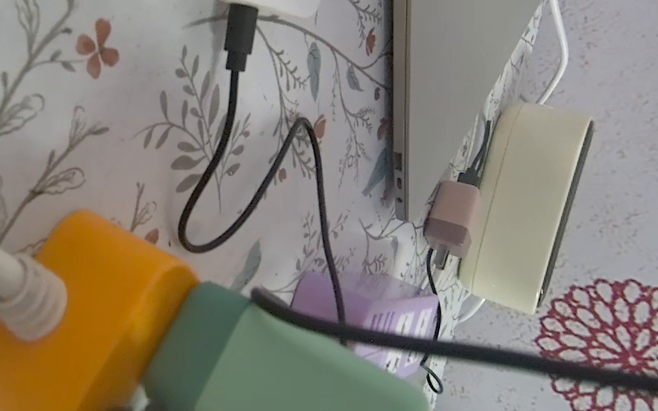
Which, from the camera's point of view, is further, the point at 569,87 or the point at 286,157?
the point at 569,87

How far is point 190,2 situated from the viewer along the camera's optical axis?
114 millimetres

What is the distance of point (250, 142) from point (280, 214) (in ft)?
0.125

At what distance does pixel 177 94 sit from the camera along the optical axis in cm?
11.9

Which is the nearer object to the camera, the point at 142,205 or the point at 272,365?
the point at 272,365

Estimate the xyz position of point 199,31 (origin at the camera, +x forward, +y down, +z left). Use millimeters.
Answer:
(120, -42, 32)

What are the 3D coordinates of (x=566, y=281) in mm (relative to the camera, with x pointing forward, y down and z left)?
(754, 80, -264)

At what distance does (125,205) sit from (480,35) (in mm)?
277

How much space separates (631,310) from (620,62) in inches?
10.52

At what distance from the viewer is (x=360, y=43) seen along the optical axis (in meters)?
0.214

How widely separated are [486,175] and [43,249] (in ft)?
1.757

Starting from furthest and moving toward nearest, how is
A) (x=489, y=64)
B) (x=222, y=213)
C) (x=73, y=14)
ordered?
(x=489, y=64) → (x=222, y=213) → (x=73, y=14)

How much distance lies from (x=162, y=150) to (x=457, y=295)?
541 mm

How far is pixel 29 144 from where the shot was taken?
0.274 feet

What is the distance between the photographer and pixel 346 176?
0.234m

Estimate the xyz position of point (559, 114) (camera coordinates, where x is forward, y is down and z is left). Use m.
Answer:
(0.584, -0.087, -0.207)

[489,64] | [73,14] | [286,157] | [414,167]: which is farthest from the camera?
[489,64]

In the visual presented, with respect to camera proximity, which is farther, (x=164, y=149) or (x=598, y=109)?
(x=598, y=109)

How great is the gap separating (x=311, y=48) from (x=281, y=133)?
0.031 meters

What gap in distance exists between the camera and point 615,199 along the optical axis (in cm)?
73.1

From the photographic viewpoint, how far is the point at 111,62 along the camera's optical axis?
0.097 metres

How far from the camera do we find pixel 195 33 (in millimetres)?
119

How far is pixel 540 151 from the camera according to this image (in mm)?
572
